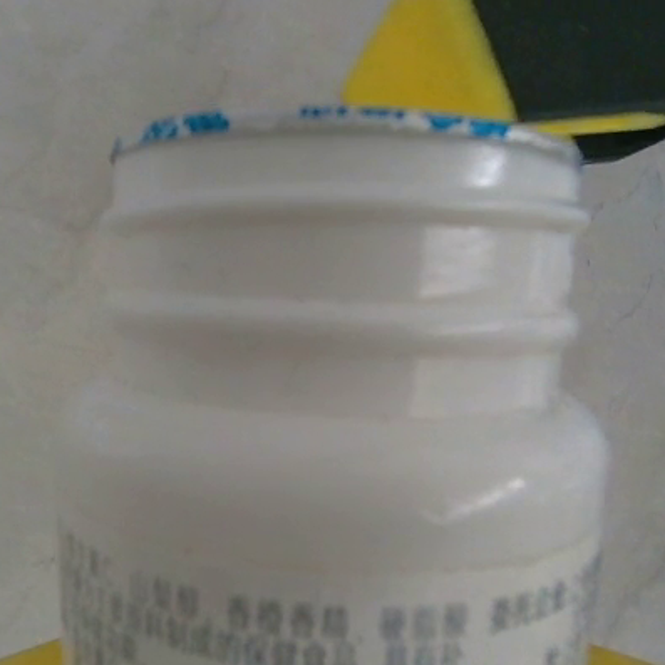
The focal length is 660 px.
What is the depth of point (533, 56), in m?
0.112
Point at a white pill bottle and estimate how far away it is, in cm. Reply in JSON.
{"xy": [334, 468], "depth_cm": 4.7}
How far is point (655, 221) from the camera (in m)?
0.470
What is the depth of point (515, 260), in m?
0.052
